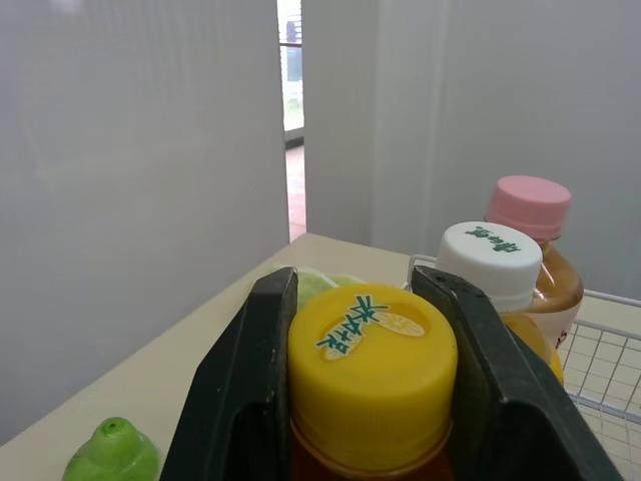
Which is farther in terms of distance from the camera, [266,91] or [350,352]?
[266,91]

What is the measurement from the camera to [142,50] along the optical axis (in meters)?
0.538

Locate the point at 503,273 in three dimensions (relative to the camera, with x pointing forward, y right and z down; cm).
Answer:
(11.2, 5.1, 0.9)

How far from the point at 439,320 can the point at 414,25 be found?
0.840m

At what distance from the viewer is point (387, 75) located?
2.670 ft

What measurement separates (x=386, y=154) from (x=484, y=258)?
0.797 metres

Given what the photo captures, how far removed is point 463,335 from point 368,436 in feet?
0.077

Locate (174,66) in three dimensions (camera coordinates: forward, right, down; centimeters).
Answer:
(59.4, -22.7, -26.6)

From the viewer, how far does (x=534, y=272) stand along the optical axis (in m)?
0.116

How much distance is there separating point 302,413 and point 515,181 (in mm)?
146

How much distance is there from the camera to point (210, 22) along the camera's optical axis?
627 millimetres

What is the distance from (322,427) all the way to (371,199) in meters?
0.904

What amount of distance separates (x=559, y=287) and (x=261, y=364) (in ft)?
0.474

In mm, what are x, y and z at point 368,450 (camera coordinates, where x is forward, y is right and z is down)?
(64, 7, 34)

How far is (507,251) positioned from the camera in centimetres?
11.8

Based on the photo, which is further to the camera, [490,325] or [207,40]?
[207,40]

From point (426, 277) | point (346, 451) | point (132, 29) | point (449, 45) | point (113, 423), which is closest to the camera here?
point (346, 451)

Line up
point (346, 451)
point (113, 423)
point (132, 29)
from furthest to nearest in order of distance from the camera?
1. point (132, 29)
2. point (113, 423)
3. point (346, 451)

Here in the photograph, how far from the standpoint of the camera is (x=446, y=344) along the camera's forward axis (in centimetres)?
6.8

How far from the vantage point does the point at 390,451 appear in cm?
6.3

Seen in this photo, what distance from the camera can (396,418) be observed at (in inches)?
2.37

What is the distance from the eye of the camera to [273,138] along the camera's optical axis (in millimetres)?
822

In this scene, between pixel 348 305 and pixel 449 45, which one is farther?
pixel 449 45
